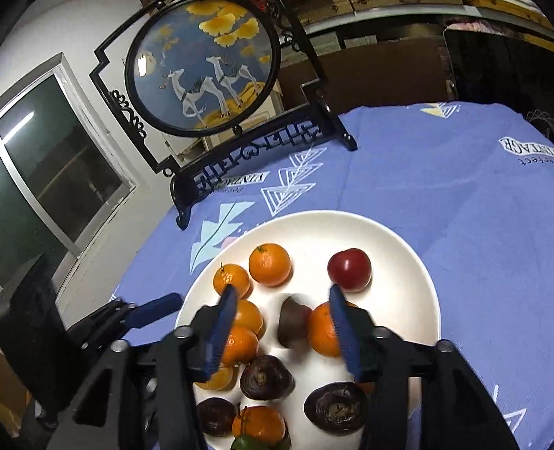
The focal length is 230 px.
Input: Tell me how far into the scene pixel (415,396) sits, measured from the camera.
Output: ~98 millimeters
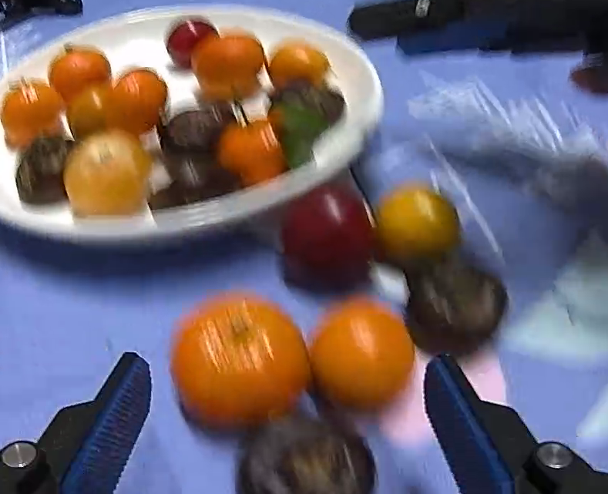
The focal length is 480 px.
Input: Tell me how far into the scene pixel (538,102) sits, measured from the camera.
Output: ~326 millimeters
